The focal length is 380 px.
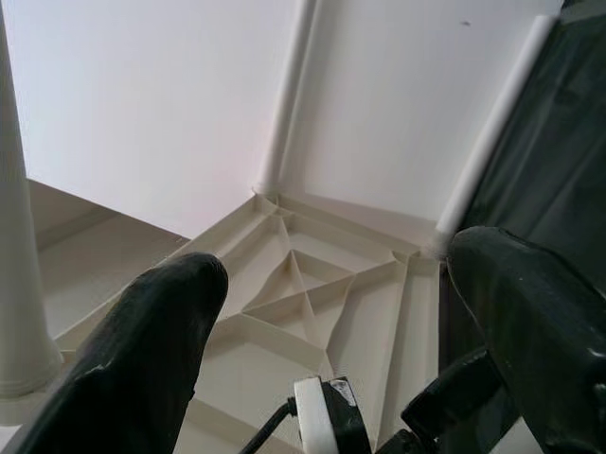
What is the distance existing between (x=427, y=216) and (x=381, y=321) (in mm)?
241

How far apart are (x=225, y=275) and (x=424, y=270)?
0.625 m

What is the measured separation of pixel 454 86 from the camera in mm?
606

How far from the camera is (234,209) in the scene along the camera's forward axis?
0.806 meters

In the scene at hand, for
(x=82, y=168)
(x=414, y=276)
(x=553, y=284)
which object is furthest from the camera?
(x=82, y=168)

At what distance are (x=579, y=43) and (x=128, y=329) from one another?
62.8cm

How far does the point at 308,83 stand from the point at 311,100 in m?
0.031

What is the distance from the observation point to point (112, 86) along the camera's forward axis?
0.816 metres

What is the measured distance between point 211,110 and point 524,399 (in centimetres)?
77.5

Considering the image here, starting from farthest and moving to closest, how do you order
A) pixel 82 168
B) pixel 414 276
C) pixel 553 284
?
pixel 82 168, pixel 414 276, pixel 553 284

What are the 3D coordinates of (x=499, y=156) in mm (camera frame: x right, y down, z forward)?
(318, -105, 610)

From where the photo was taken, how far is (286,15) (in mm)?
654

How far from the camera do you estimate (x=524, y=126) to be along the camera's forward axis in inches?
22.74

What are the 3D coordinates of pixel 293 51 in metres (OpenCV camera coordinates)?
(-0.015, -0.300, 0.671)

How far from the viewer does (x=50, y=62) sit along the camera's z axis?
83.6 cm

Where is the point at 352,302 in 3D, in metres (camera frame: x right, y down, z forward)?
(0.075, 0.119, 0.563)

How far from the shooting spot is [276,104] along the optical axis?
72.2 cm

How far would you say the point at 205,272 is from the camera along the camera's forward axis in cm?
9.2

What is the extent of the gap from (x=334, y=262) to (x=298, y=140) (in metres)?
0.251

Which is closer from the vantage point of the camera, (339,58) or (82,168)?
(339,58)

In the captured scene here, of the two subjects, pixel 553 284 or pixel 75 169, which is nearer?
pixel 553 284

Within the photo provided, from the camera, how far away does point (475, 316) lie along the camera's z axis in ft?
0.291

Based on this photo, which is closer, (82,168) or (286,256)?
(286,256)
